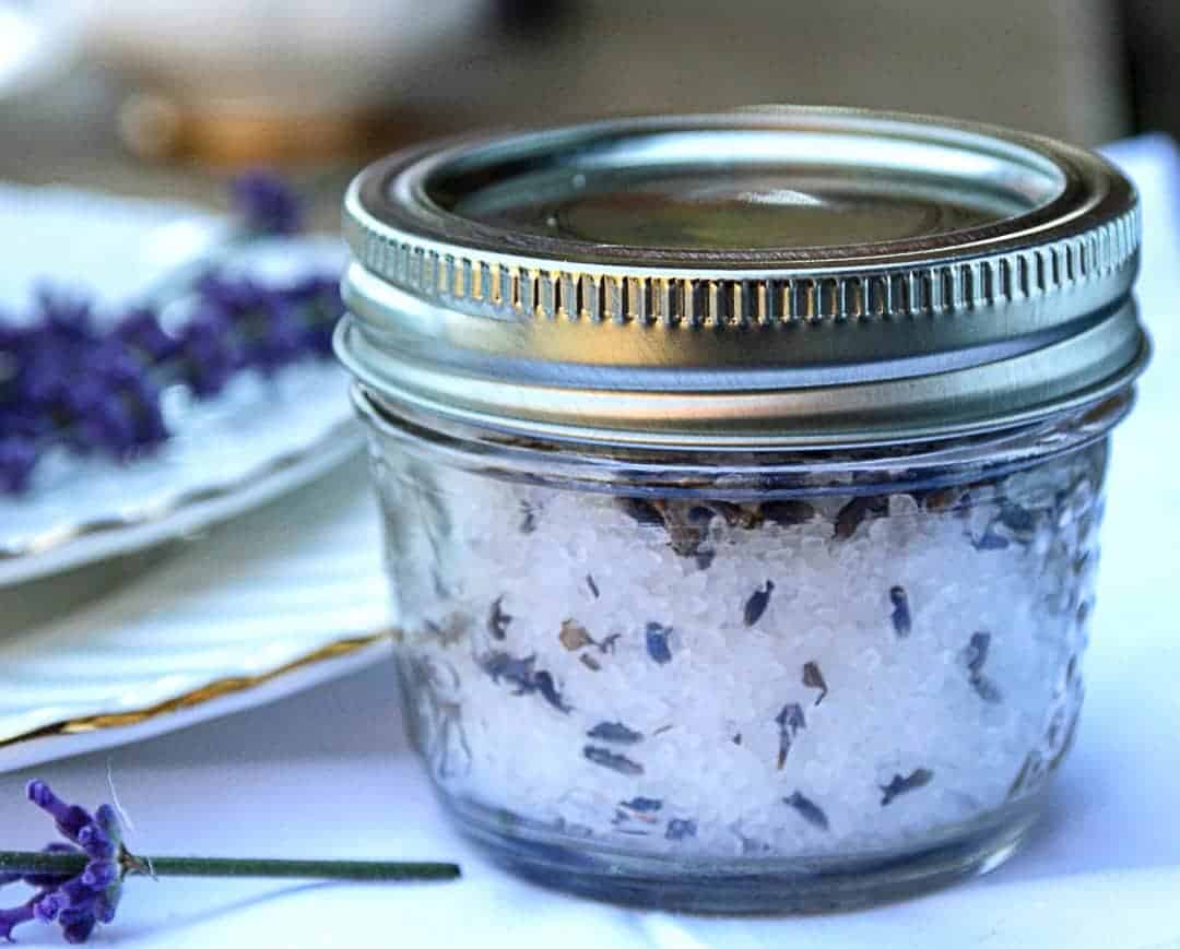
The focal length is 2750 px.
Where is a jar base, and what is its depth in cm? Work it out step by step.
Location: (746, 872)
Edges: (458, 825), (996, 866)
Apparent span = √((996 − 458)² + (866 − 825)²) = 540 px
Actual span ≈ 5.0 cm
Distance = focal length × actual span ÷ apparent span = 2750 × 5.0 ÷ 540 = 25.5 cm
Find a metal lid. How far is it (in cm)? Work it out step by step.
Location: (745, 279)
Edges: (350, 284), (1134, 272)
Apparent span = √((1134 − 350)² + (284 − 272)²) = 784 px
Actual span ≈ 7.0 cm
Distance = focal length × actual span ÷ apparent span = 2750 × 7.0 ÷ 784 = 24.6 cm
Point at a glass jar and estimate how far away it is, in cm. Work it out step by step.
Location: (745, 491)
Edges: (727, 910), (756, 115)
Apparent span = √((756 − 727)² + (910 − 115)²) = 796 px
Actual span ≈ 7.2 cm
Distance = focal length × actual span ÷ apparent span = 2750 × 7.2 ÷ 796 = 24.9 cm
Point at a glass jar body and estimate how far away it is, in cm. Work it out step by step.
Location: (741, 657)
Edges: (399, 652), (1077, 657)
Apparent span = √((1077 − 399)² + (657 − 652)²) = 678 px
Actual span ≈ 6.1 cm
Distance = focal length × actual span ÷ apparent span = 2750 × 6.1 ÷ 678 = 24.7 cm
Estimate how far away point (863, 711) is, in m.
0.24
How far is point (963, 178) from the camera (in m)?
0.28
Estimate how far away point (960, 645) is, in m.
0.25
